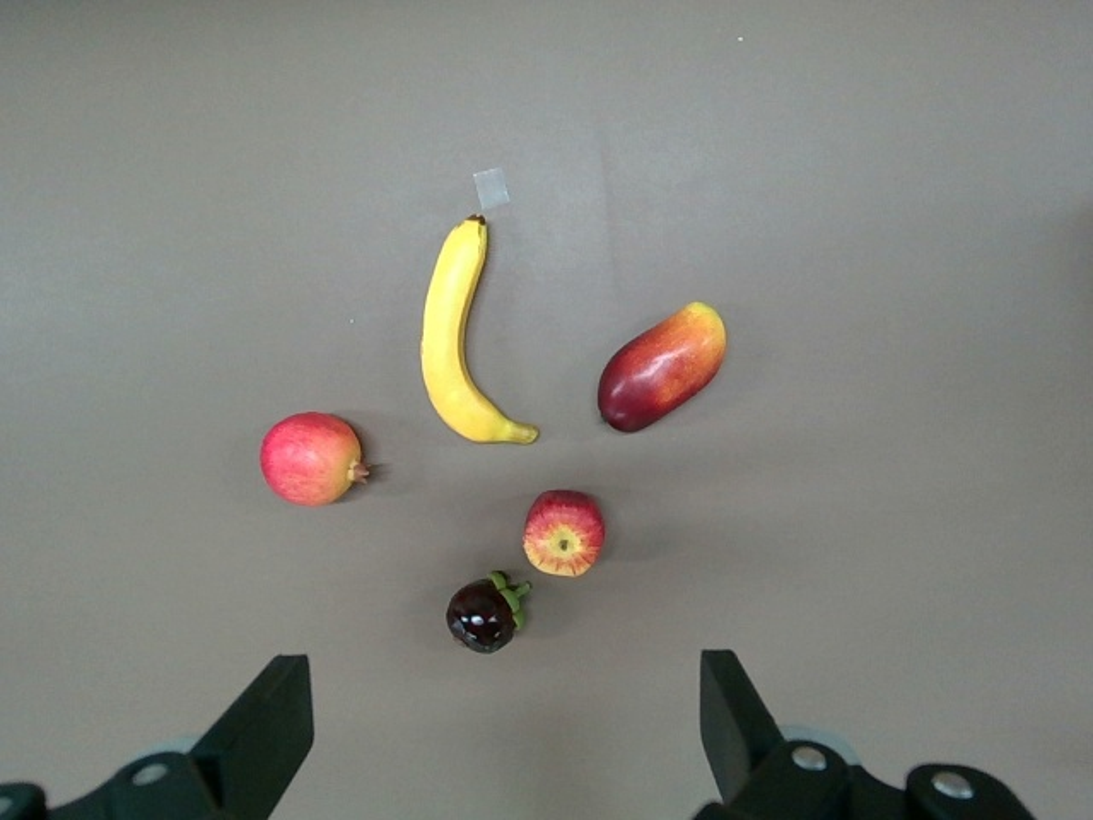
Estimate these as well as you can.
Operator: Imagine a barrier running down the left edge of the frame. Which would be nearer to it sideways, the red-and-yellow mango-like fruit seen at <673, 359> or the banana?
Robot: The banana
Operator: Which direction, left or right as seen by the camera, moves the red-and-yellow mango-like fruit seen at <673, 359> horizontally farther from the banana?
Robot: Right
